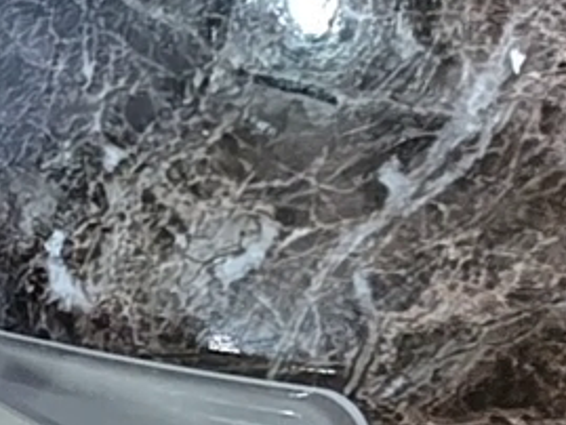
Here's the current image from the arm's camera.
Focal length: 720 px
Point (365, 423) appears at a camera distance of 11.6 cm.
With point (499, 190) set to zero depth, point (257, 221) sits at 2.0 cm.
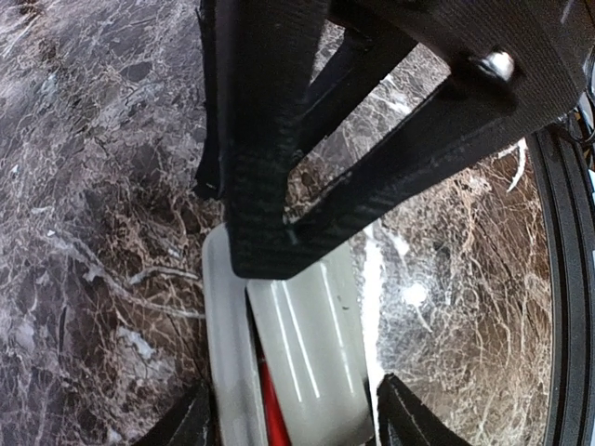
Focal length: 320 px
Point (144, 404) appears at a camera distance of 9.1 cm.
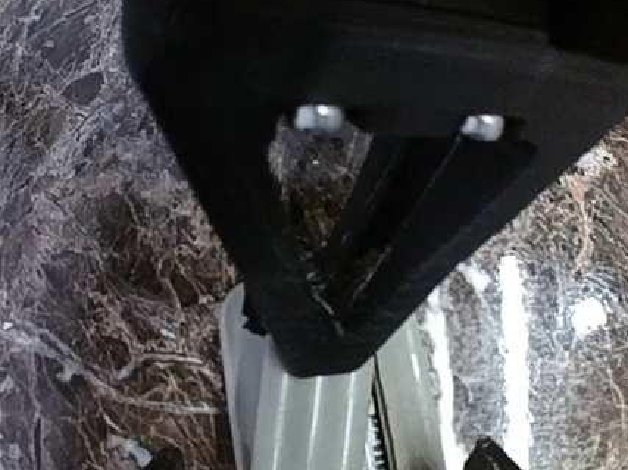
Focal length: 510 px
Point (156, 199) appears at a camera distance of 15.4 cm.
